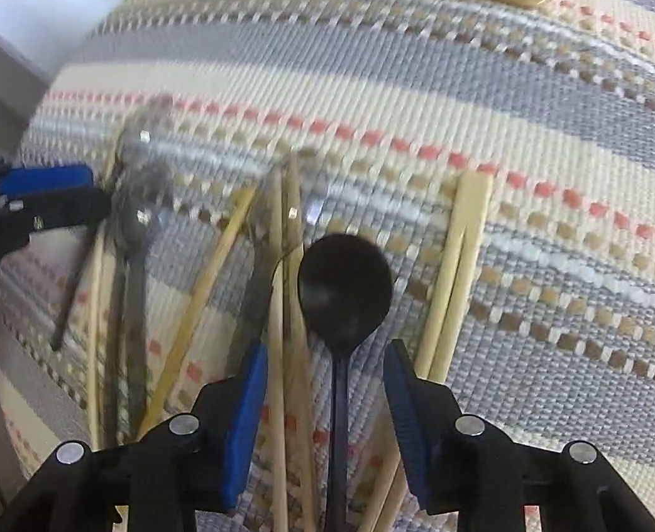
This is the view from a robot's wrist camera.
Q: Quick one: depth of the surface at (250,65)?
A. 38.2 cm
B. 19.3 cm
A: B.
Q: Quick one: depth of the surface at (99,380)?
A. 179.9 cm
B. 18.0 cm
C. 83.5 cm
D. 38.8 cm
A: B.
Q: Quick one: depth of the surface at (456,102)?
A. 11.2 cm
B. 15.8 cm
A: B.
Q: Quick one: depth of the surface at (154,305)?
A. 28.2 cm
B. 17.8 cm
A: B.
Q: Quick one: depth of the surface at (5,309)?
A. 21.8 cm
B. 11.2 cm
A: A.
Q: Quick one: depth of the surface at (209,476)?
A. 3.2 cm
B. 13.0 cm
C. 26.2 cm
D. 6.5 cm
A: D.
